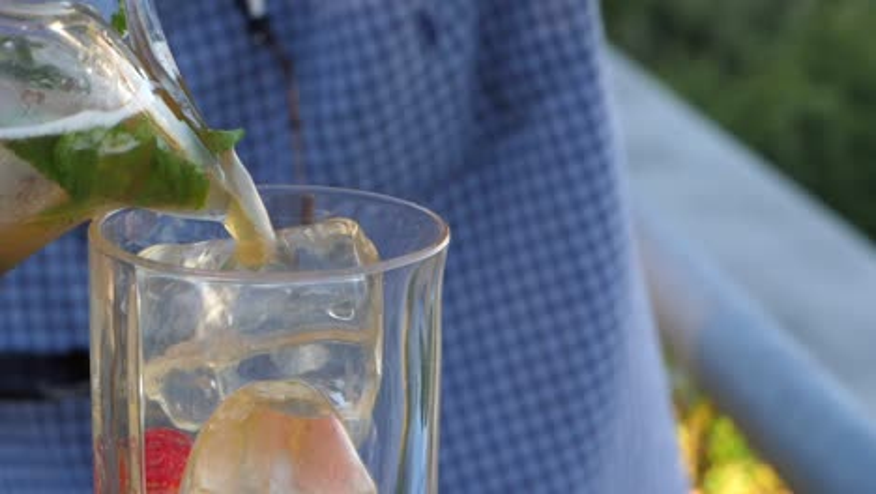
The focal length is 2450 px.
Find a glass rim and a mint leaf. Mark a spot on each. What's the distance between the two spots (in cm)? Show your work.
Glass rim: at (279, 276), depth ≈ 52.2 cm
Mint leaf: at (118, 167), depth ≈ 54.1 cm
Gap in the image plane ≈ 4.4 cm
Depth gap = 54.1 - 52.2 = 1.9 cm
Distance = √(gap in the image plane² + depth gap²) = √(4.4² + 1.9²) = 4.8 cm
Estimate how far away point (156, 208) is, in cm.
55.2
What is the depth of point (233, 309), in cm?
53.3
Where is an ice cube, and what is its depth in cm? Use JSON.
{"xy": [264, 326], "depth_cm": 53.7}
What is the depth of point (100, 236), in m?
0.55
